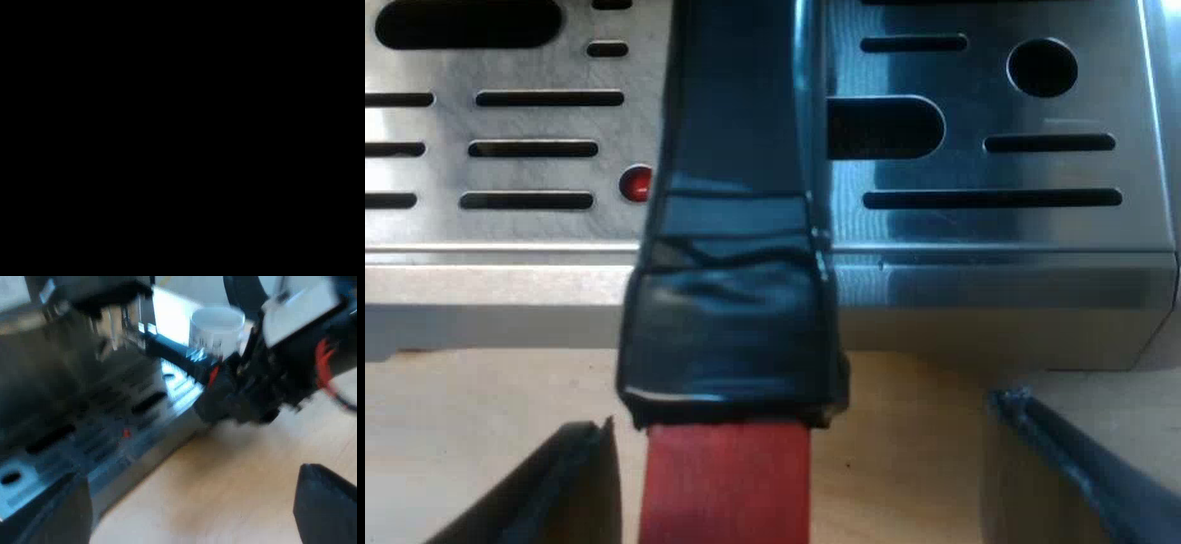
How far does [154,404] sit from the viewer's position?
40.5 cm

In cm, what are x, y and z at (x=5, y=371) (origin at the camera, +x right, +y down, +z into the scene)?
(-16.9, -4.5, 32.5)

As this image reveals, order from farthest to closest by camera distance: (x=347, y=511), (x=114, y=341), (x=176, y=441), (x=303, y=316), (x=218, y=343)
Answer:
(x=218, y=343), (x=176, y=441), (x=114, y=341), (x=303, y=316), (x=347, y=511)

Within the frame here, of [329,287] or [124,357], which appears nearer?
[329,287]

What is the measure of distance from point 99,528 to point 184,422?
0.146 meters

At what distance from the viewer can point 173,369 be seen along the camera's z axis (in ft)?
1.501

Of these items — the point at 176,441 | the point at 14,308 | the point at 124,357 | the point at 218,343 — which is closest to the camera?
the point at 14,308

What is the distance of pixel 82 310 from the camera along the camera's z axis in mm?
308

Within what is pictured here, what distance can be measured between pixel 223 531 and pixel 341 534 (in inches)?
10.66

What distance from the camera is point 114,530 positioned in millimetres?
342

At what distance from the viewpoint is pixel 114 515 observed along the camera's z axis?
354 millimetres

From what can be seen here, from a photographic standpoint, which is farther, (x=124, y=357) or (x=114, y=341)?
(x=124, y=357)

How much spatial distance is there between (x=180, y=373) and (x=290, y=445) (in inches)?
6.78

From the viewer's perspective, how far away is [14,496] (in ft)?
0.987

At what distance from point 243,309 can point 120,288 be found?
0.792 metres

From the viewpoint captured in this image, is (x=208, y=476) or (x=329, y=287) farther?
(x=208, y=476)

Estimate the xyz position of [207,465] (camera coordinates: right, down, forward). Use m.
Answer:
(0.029, 0.058, 0.408)

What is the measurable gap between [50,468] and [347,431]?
0.378 meters

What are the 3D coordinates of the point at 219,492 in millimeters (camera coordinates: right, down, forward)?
(40, 83, 381)

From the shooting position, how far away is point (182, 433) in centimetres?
39.5

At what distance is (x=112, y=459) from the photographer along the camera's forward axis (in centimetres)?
33.9

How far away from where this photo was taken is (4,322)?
19.3 centimetres

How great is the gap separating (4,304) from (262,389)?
0.541 ft
